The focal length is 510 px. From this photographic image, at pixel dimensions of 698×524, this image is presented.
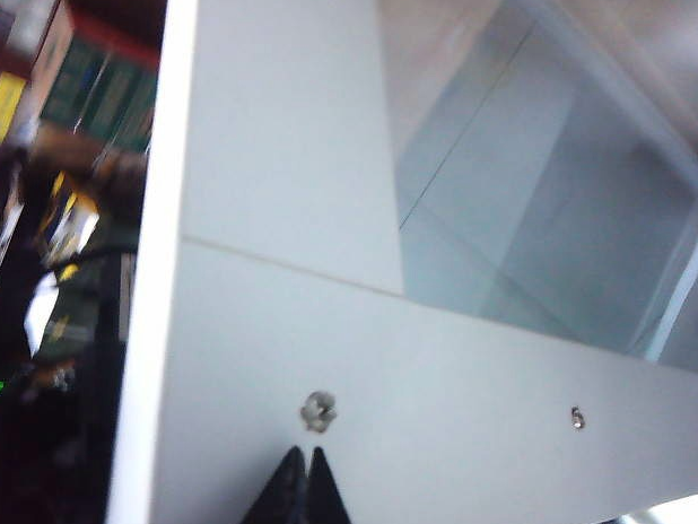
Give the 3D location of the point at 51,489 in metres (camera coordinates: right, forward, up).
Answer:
(-0.086, 0.149, -0.065)

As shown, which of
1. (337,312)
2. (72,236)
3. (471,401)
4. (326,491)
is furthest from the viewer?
(72,236)

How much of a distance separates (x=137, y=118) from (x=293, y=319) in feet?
4.75

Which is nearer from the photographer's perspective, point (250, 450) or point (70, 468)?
point (250, 450)

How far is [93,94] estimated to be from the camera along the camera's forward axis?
4.288 ft

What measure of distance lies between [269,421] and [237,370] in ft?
0.04

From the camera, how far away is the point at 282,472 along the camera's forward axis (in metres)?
0.09

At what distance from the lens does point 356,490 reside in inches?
4.18

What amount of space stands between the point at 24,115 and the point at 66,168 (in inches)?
6.55

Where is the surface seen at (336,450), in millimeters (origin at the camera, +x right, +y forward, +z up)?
(-3, 106, -38)

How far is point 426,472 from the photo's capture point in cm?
12.0

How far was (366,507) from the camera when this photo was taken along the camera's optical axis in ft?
0.35

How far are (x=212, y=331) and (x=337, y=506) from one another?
38 mm

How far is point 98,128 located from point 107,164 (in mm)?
156

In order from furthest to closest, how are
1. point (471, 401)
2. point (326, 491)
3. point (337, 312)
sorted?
point (471, 401) → point (337, 312) → point (326, 491)

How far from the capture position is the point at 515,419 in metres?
0.15

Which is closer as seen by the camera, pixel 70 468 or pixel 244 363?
pixel 244 363

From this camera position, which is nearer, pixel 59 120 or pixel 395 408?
pixel 395 408

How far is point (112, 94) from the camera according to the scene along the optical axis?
133.0cm

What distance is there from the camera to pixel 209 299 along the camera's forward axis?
9.9cm

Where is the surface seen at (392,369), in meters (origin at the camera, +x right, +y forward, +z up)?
(0.010, 0.121, -0.026)

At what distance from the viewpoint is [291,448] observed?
0.305 feet
